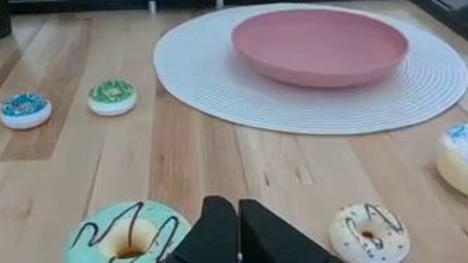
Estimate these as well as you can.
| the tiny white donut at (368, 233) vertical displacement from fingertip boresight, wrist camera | down: 10.4 cm |
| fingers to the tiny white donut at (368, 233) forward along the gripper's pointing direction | 15.4 cm |
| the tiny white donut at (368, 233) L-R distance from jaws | right: 10.3 cm |
